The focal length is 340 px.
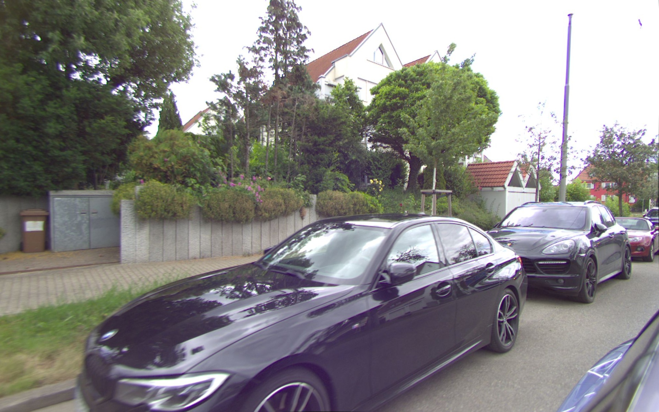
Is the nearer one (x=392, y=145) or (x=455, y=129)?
(x=455, y=129)

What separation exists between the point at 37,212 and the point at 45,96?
96.5 inches

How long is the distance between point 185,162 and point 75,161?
221 centimetres

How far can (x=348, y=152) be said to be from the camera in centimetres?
1642

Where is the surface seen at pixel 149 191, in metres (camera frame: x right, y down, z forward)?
(-3.56, -0.20, 6.91)

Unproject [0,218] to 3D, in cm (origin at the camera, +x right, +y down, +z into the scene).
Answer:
(-687, 33, 722)

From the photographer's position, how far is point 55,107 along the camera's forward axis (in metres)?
6.97

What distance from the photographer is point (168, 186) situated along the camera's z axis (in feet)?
23.9

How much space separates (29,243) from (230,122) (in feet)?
16.9

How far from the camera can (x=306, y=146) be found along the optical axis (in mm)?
10754

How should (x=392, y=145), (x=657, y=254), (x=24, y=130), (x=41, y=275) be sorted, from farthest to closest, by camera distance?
1. (x=392, y=145)
2. (x=657, y=254)
3. (x=24, y=130)
4. (x=41, y=275)

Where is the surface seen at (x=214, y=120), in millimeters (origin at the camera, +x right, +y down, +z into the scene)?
(-2794, -1986, 8619)

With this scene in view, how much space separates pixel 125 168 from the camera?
9.10m

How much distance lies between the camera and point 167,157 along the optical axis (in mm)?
7759

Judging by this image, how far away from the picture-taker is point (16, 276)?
5727 mm

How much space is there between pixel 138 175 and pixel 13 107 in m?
2.70

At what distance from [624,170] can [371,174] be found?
15.2 m

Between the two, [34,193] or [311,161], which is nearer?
[34,193]

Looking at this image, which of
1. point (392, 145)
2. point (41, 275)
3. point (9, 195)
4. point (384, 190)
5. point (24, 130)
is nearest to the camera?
point (41, 275)

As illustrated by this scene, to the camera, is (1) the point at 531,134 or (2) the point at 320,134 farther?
(1) the point at 531,134

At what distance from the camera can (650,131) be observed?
21698 mm

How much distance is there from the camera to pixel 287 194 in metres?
9.14

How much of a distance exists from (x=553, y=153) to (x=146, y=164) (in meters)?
13.7
